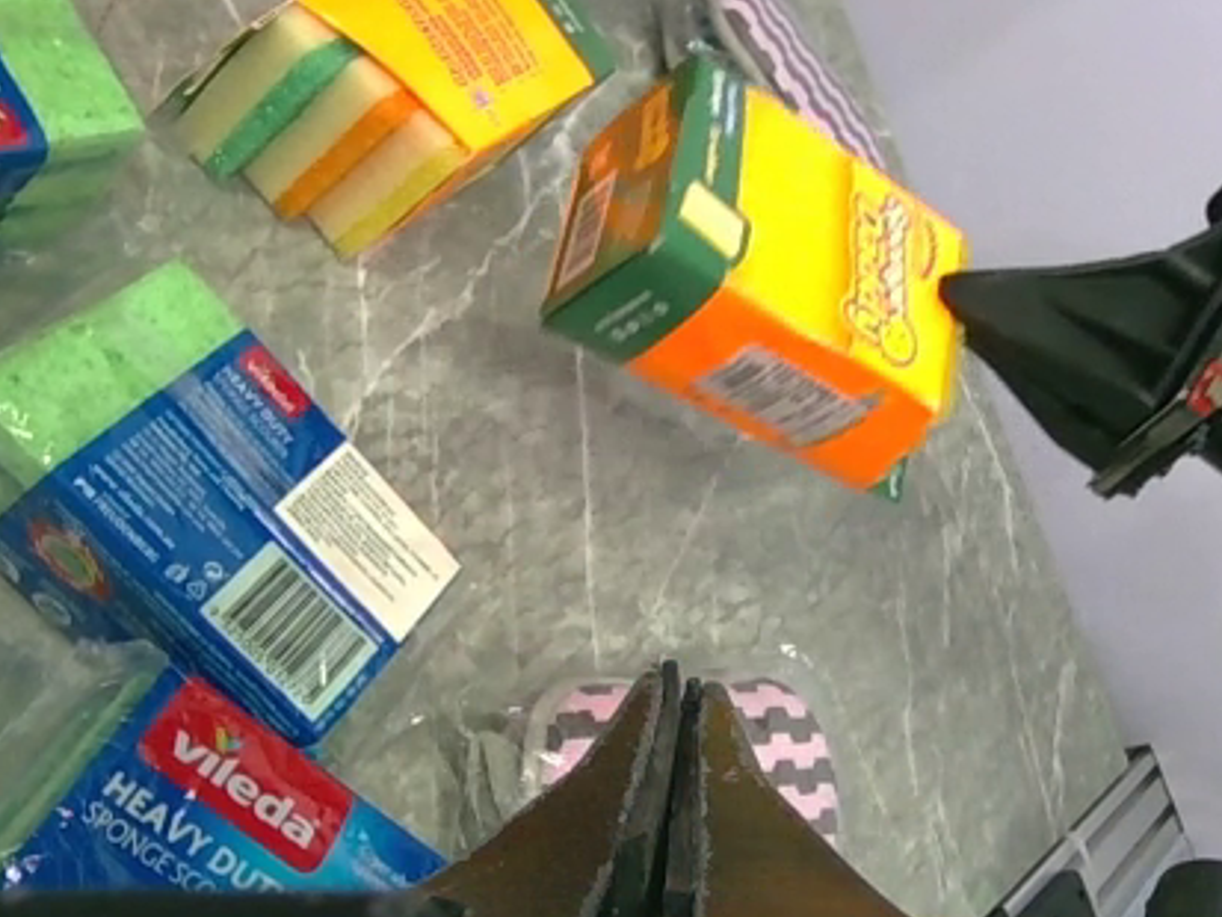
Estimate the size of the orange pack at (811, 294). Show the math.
Actual size: about 13.6 cm
Endpoints: (581, 167), (954, 374)
Size in the image = sqrt((954 - 581)^2 + (374 - 167)^2) = 427 px
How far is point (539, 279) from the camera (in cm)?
50.2
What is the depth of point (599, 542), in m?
0.482
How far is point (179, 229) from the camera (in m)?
0.376
